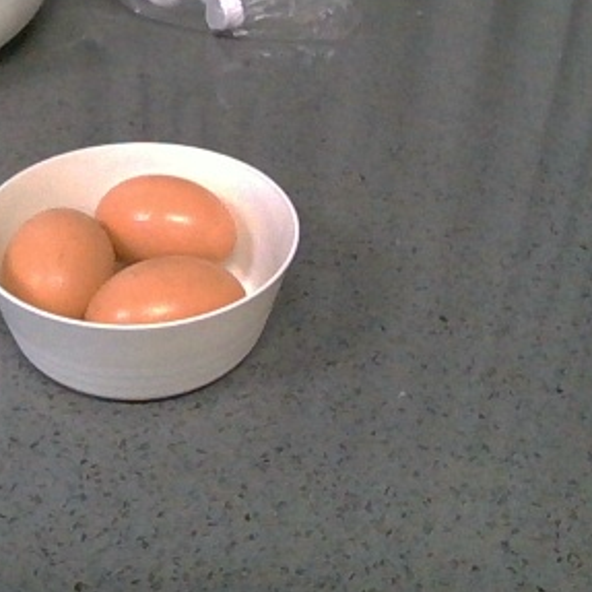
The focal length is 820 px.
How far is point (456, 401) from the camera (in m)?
0.29
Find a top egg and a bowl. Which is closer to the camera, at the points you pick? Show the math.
Top egg: at (153, 213), depth ~ 32.4 cm
Bowl: at (93, 357), depth ~ 26.7 cm
Comparison: 26.7 < 32.4
Closer to the camera: bowl
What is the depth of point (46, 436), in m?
0.28
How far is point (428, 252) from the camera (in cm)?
36.8
